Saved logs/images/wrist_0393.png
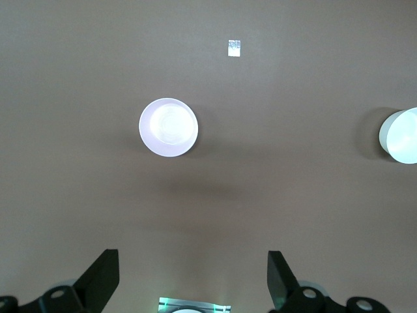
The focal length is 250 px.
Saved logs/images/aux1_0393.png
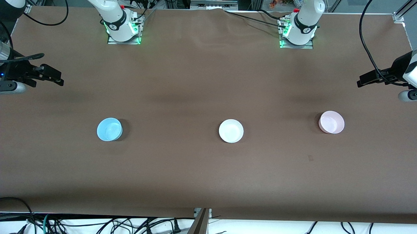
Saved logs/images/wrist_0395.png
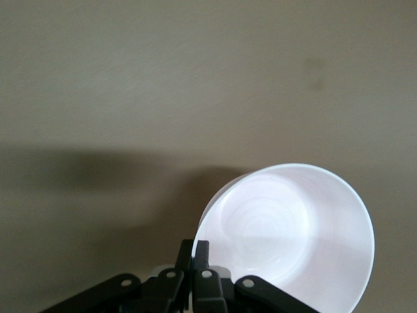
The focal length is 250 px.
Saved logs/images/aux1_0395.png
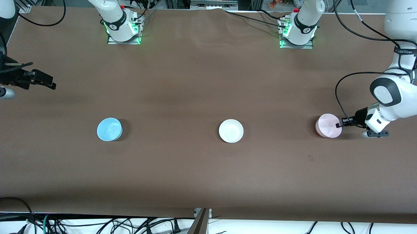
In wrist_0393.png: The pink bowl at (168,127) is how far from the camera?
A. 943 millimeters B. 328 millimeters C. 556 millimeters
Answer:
C
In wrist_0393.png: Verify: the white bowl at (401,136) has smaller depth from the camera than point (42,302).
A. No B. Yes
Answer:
A
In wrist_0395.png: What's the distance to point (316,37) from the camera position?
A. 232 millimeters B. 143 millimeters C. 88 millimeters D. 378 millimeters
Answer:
A
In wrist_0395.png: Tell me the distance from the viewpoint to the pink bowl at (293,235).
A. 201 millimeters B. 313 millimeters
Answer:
A
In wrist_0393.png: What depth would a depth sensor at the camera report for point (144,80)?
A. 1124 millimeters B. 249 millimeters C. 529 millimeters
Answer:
C
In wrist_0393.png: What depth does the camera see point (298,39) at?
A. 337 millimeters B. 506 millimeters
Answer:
B
